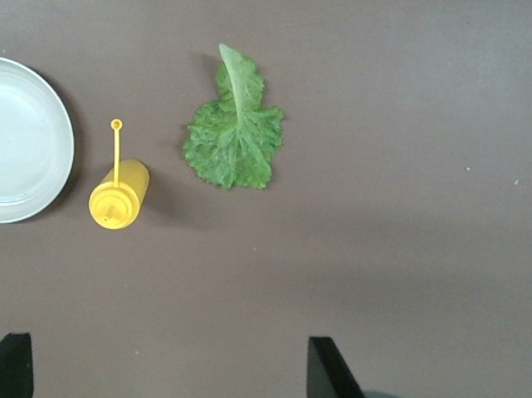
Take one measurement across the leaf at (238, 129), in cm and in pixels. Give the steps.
Physical size ≈ 13.9 cm
Edges: (217, 184), (259, 75)
Size in pixels = sqrt((259 - 217)^2 + (184 - 75)^2) = 117 px
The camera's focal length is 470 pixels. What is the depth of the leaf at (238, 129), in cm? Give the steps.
Depth = focal length * physical size / size in pixels = 470 * 13.9 / 117 = 55.8 cm
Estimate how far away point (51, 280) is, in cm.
61.2
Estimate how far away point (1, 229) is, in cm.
59.8
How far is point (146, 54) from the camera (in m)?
0.56
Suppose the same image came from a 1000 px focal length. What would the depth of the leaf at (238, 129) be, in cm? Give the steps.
Depth = focal length * physical size / size in pixels = 1000 * 13.9 / 117 = 118.8 cm
